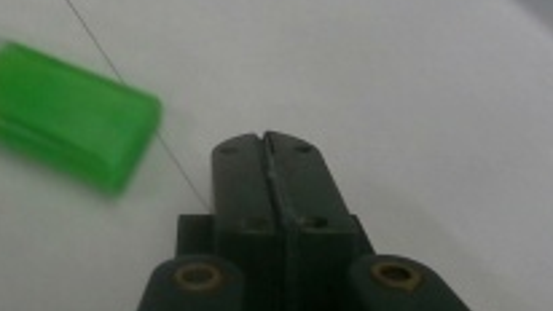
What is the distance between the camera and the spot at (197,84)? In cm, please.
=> 14
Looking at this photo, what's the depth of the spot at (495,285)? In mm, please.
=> 127
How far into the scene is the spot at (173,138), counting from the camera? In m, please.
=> 0.14
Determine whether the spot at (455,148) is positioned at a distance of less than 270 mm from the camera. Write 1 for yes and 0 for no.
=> 1
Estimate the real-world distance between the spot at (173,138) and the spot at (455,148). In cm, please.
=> 7
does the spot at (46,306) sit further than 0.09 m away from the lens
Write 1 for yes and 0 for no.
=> 1
